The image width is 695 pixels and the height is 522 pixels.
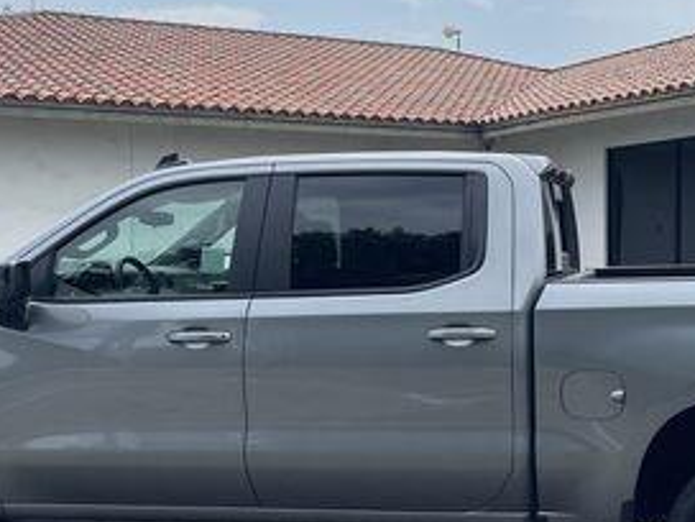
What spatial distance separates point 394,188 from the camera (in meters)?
5.26

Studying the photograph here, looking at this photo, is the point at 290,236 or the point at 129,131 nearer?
the point at 290,236

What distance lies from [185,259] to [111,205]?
402 millimetres

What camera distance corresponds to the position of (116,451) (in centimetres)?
523

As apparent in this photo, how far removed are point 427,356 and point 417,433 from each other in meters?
0.31

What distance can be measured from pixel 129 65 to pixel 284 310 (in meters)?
16.5

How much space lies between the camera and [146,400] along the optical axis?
5204mm

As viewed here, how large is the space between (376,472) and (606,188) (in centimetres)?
1479

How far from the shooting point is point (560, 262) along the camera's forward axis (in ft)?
18.0

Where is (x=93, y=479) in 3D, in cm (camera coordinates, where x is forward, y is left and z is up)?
(529, 107, -92)

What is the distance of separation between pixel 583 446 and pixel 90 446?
2.04 m

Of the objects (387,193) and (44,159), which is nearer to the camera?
(387,193)

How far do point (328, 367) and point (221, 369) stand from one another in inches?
17.8

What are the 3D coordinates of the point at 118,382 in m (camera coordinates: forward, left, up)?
(5.22, 0.95, -0.51)

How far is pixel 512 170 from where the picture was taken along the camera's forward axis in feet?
17.1

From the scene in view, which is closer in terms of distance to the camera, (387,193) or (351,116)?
(387,193)

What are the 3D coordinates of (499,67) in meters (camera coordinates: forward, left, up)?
(27.11, -3.28, 4.14)

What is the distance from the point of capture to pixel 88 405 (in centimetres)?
526

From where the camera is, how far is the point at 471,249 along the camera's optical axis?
5060 mm

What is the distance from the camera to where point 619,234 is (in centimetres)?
1908

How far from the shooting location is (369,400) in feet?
16.3
